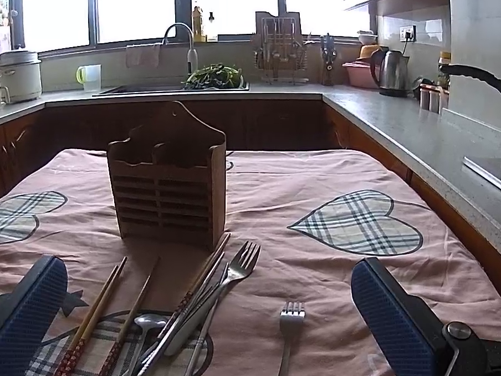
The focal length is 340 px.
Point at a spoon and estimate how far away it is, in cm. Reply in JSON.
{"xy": [124, 374], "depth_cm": 24.3}
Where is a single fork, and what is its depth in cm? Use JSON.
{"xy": [284, 371], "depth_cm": 24.5}
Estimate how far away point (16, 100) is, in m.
1.698
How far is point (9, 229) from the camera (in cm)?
47.3
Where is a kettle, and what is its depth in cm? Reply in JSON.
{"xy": [393, 72], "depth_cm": 142.4}
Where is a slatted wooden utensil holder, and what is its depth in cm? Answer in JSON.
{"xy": [169, 185], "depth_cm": 42.8}
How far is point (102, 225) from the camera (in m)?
0.507
